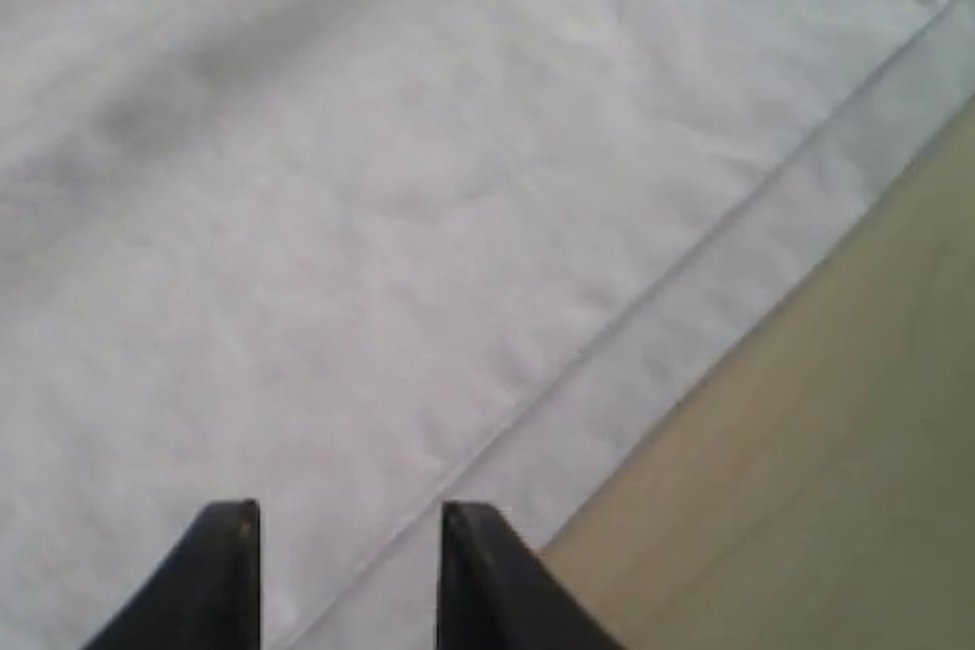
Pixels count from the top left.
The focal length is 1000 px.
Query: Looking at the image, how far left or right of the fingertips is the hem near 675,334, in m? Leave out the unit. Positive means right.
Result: +0.064
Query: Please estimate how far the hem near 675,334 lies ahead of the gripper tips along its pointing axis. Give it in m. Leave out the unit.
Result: 0.084
